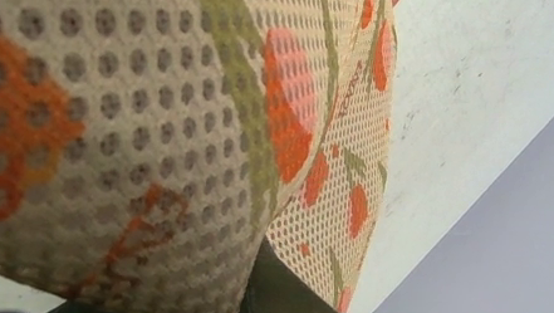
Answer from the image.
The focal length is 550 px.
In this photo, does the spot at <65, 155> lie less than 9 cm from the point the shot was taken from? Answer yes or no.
Yes
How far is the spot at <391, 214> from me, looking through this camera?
~50.3 cm
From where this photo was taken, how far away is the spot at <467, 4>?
~34.4 cm
